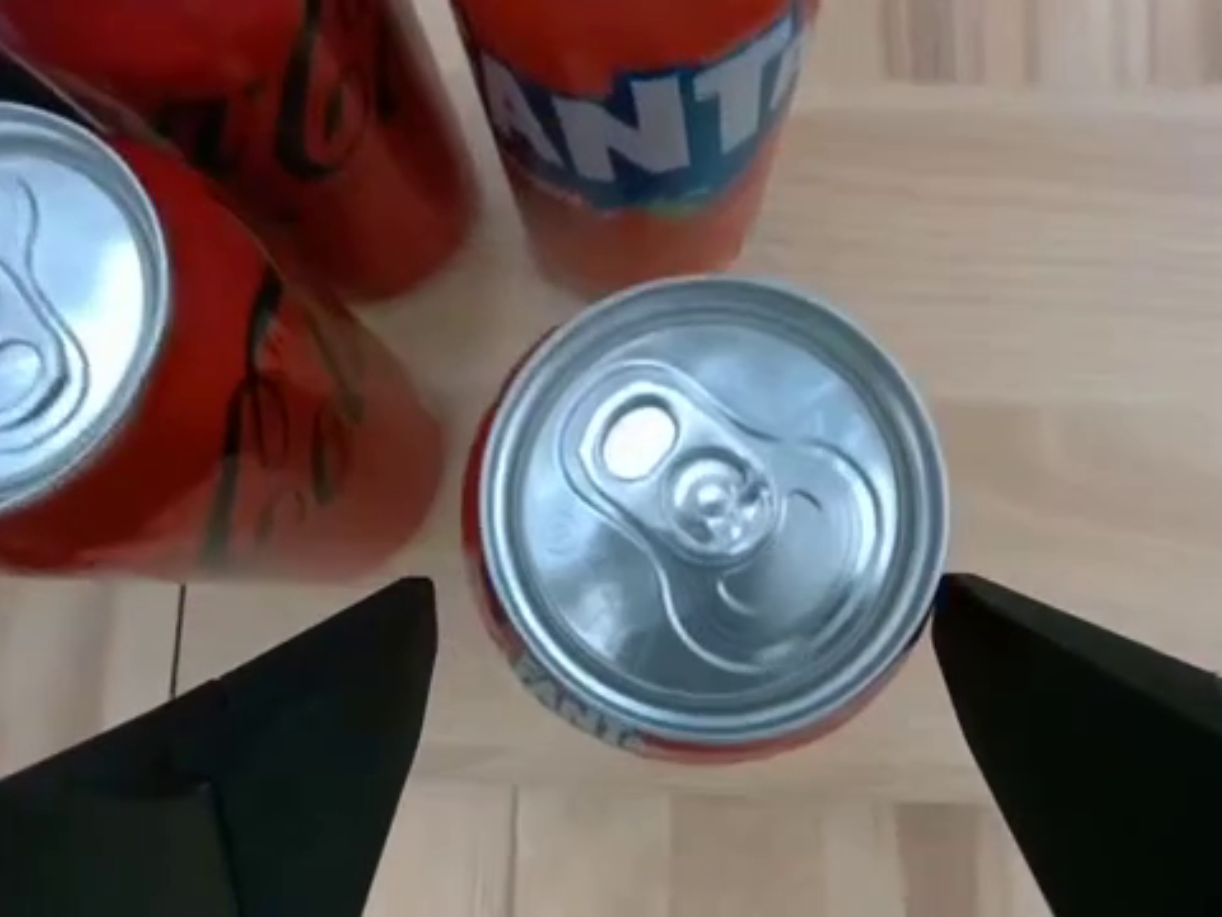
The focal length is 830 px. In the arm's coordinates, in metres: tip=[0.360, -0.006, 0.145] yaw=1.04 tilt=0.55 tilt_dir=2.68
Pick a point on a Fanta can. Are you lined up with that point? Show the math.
Fanta can: pixel (706, 510)
Going straight down, the gripper lands at: (696, 605)
Offset right in the image: about 0.000 m
Offset up in the image: about 0.009 m
Image right, in the arm's axes = (cos(yaw), sin(yaw)) = (cos(1.04), sin(1.04)) = (0.506, 0.862)
Image up, in the arm's axes = (-sin(yaw), cos(yaw)) = (-0.862, 0.506)
Move = offset right * image right + offset up * image up = 0.000 * (0.506, 0.862) + 0.009 * (-0.862, 0.506) = (-0.008, 0.005) m
Target = tip + move = (0.360, -0.006) + (-0.008, 0.005) = (0.352, -0.001) m
Length of the move = sqrt((-0.008)^2 + 0.005^2) = 0.009 m
Lined up (within 0.02 m)? 0.009 < 0.02, so yes
